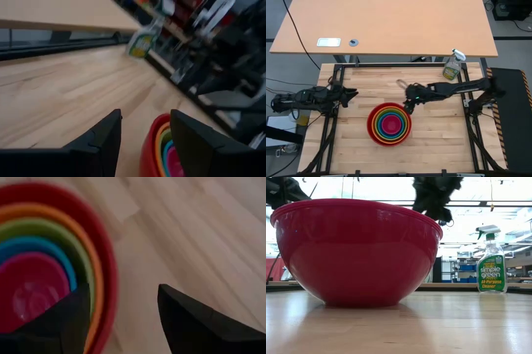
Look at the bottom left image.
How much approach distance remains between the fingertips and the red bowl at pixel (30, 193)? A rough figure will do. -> About 7in.
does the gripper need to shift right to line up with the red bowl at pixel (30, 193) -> No.
